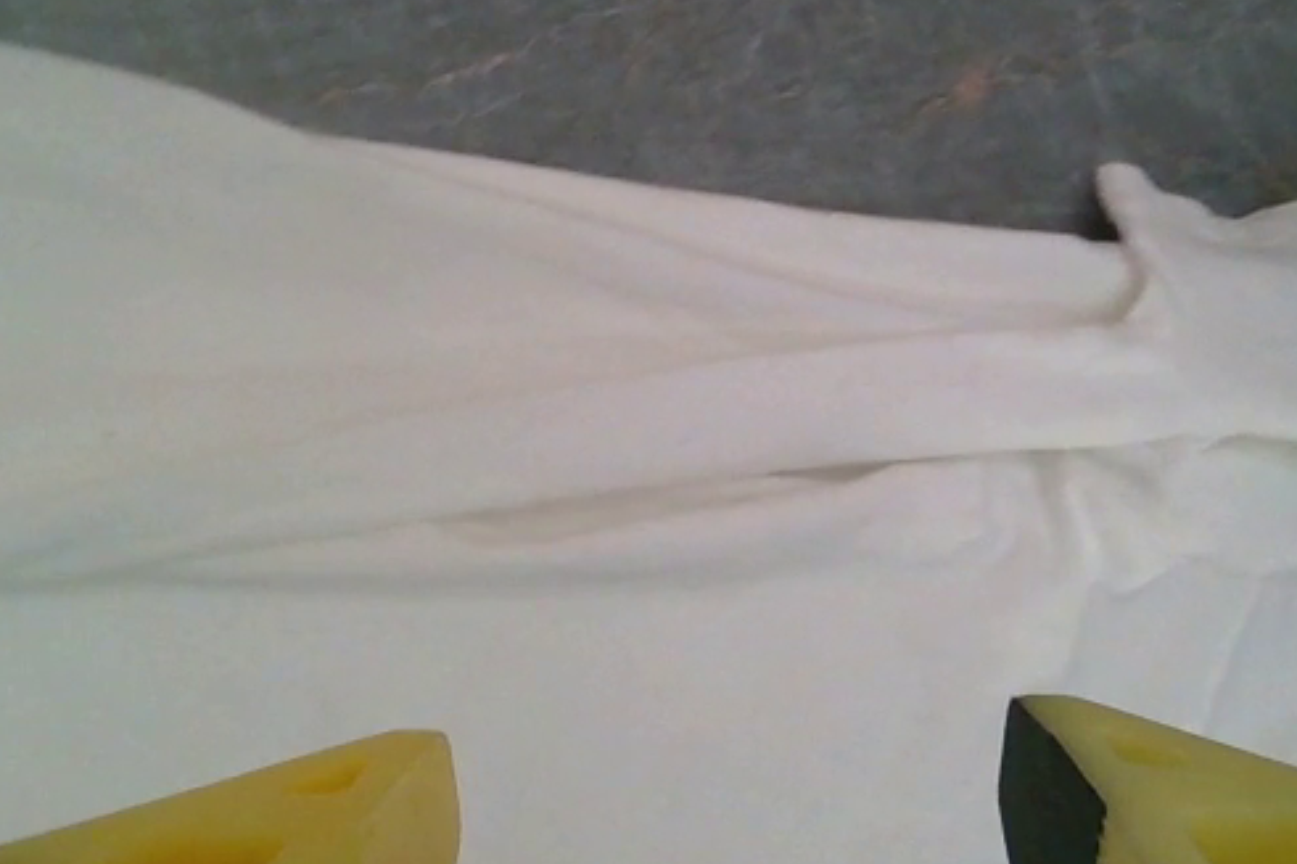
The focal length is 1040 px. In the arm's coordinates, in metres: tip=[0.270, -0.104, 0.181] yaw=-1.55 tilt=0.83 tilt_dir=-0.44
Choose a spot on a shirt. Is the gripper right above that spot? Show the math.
Shirt: at (542, 445)
Going straight down, the gripper lands at: (415, 696)
Error right in the picture ~ 0.028 m
Error up in the picture ~ 0.061 m
Picture right, in the arm's axes = (cos(yaw), sin(yaw)) = (cos(-1.55), sin(-1.55)) = (0.021, -1.000)
Picture up, in the arm's axes = (-sin(yaw), cos(yaw)) = (1.000, 0.021)
Move = error right * picture right + error up * picture up = 0.028 * (0.021, -1.000) + 0.061 * (1.000, 0.021) = (0.062, -0.027) m
New position = tip + move = (0.270, -0.104) + (0.062, -0.027) = (0.332, -0.131) m
Length of the move = sqrt(0.062**2 + (-0.027)**2) = 0.068 m
Lined up (within 0.02 m)? 0.068 >= 0.02, so no
